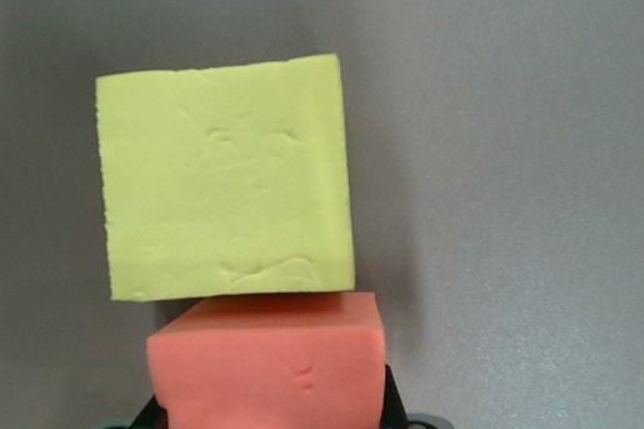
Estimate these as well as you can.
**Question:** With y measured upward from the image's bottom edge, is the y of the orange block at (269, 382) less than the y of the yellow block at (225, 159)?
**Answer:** yes

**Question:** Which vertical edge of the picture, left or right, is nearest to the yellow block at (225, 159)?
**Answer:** left

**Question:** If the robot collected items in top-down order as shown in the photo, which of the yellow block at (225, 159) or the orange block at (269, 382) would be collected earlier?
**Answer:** the yellow block

